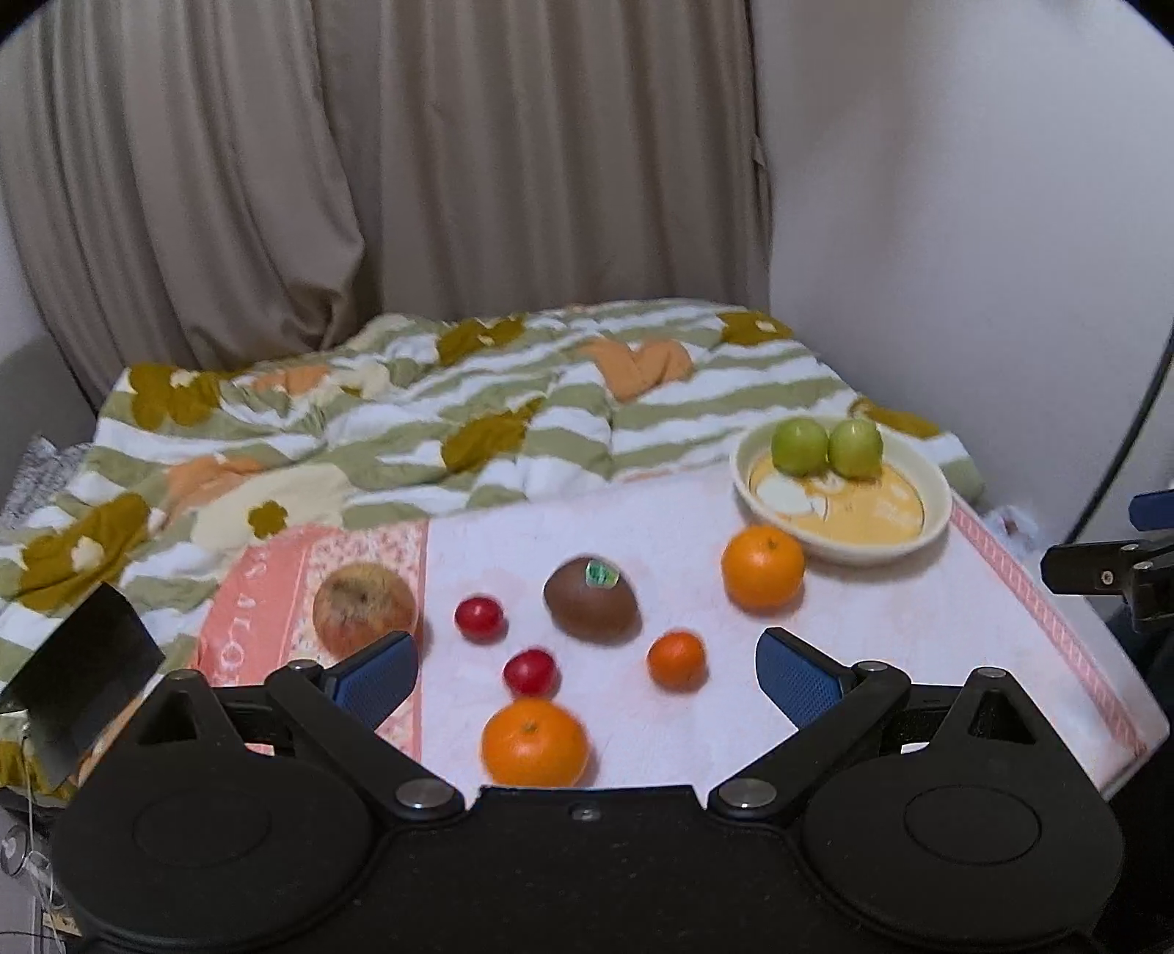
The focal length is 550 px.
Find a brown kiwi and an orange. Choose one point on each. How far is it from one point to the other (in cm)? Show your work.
Brown kiwi: pixel (588, 597), depth: about 34.6 cm
Orange: pixel (532, 743), depth: about 26.1 cm
Difference in the image plane: about 6.9 cm
Depth difference = 34.6 - 26.1 = 8.5 cm
Total distance = sqrt(difference in the image plane^2 + depth difference^2) = sqrt(6.9^2 + 8.5^2) = 10.9 cm
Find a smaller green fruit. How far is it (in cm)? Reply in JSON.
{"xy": [800, 439], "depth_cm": 45.6}
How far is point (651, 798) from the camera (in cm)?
6.3
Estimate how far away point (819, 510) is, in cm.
43.9
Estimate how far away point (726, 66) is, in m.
1.086
